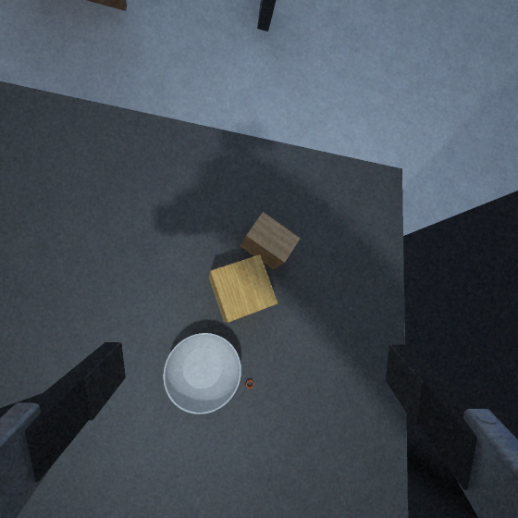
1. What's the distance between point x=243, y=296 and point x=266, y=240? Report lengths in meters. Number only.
0.077
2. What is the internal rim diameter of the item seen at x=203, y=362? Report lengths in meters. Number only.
0.084
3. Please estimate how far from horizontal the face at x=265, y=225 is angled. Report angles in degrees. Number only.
0
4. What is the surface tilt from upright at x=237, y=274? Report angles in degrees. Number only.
90
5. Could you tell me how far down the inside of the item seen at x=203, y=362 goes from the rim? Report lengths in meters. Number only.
0.031
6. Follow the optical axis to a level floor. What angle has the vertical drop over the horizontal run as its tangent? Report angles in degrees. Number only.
74
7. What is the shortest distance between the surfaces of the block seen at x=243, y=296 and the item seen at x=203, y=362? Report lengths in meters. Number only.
0.018
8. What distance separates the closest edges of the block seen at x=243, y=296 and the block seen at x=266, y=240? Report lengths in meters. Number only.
0.012
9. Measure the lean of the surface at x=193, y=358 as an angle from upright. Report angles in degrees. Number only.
89
